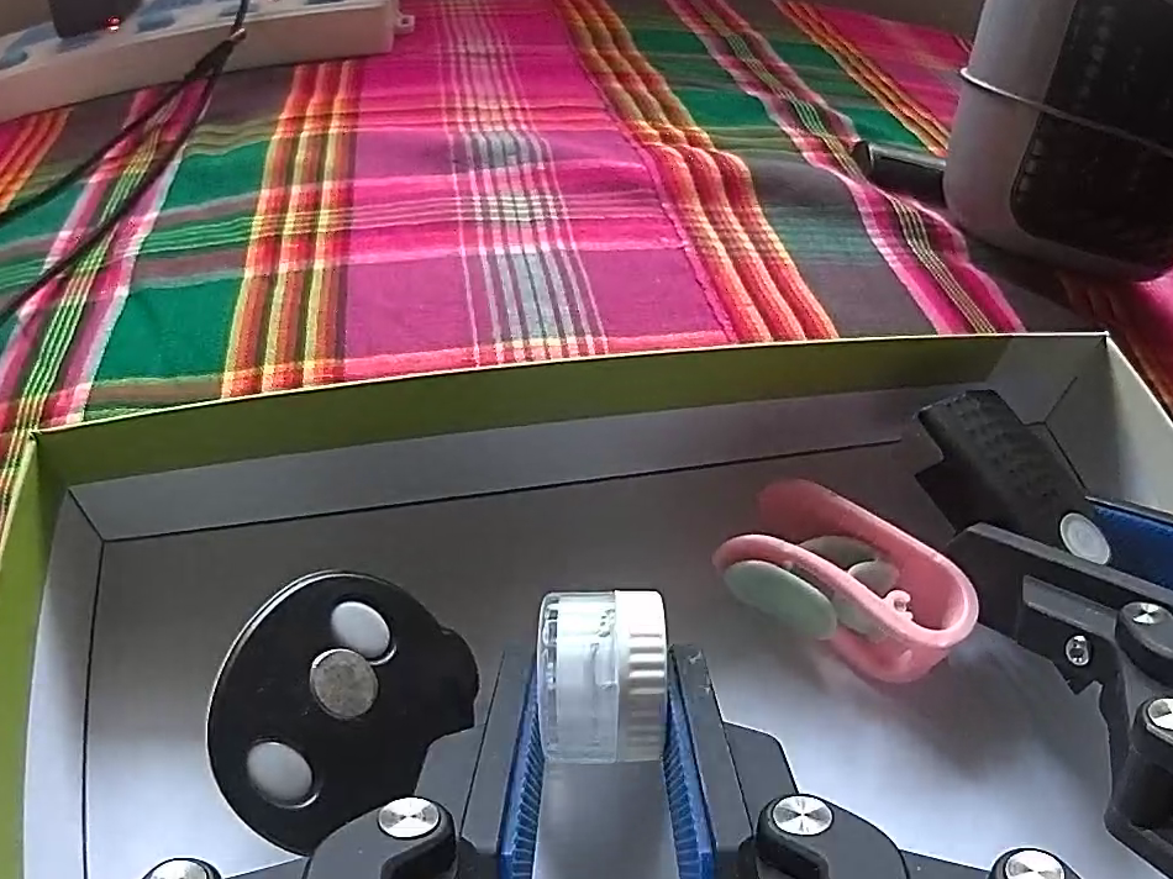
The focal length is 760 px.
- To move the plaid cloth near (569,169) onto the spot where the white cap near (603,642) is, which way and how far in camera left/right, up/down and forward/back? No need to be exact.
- Right: 1 centimeter, down: 12 centimeters, back: 13 centimeters.
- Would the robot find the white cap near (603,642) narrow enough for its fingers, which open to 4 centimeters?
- Yes.
